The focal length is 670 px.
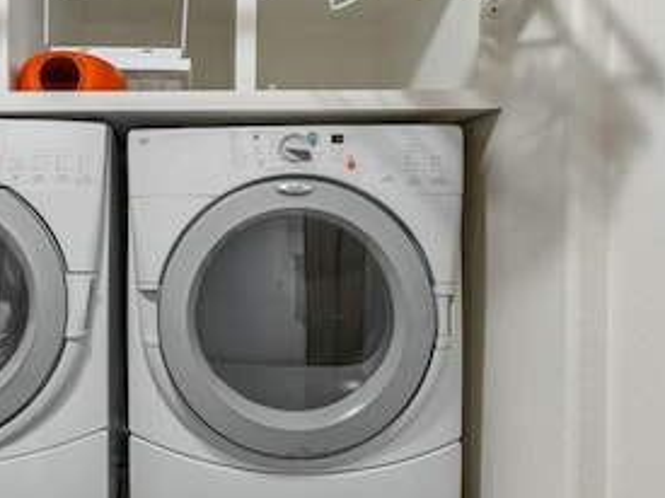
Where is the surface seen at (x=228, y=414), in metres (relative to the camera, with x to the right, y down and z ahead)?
(-0.19, 0.30, 1.20)

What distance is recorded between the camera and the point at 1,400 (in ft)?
3.66

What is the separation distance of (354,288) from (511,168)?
1.16 feet

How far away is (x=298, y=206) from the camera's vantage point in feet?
4.03

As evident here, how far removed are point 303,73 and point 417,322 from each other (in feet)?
2.80

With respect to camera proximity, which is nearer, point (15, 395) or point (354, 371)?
point (15, 395)

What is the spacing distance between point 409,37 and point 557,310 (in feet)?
2.63

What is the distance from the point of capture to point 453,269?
4.26 ft

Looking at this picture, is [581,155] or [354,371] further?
[354,371]

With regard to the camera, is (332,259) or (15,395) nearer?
(15,395)

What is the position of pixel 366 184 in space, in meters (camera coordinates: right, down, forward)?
(0.05, -0.12, 1.26)

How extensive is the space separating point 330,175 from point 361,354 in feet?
1.18

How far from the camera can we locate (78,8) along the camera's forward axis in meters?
1.63

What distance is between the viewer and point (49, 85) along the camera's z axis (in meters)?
1.16

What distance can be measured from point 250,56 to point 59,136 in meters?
0.38

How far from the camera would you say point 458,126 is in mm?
1389

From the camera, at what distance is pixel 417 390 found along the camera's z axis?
4.24 feet

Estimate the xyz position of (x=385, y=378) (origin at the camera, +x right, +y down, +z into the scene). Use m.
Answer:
(0.08, 0.23, 1.28)

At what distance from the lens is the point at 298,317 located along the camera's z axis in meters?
1.34

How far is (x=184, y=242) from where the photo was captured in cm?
119

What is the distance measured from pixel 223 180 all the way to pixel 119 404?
1.74 ft
